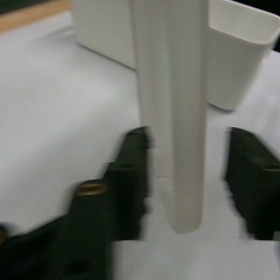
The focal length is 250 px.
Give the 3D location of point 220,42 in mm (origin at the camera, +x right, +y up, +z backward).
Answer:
(81, 99, -249)

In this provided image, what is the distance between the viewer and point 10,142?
0.26 m

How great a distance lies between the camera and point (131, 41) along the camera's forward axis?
1.056ft

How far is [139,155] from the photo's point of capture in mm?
87

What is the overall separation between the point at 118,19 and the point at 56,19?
19.8 centimetres

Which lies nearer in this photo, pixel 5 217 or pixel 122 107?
pixel 5 217

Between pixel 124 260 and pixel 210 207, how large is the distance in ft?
0.28

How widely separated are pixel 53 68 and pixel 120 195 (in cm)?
31.4

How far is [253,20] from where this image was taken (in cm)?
31.1

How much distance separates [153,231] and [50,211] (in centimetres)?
8.4

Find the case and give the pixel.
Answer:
[174, 110]

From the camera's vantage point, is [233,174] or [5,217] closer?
[233,174]

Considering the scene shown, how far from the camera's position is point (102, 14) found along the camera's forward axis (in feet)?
1.06

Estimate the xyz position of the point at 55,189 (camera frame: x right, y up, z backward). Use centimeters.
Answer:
(-7.2, -4.2, -22.4)

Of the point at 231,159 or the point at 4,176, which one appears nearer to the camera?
the point at 231,159

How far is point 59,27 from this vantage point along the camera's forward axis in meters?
0.44

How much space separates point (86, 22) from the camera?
35.0 cm

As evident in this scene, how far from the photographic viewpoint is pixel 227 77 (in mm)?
270
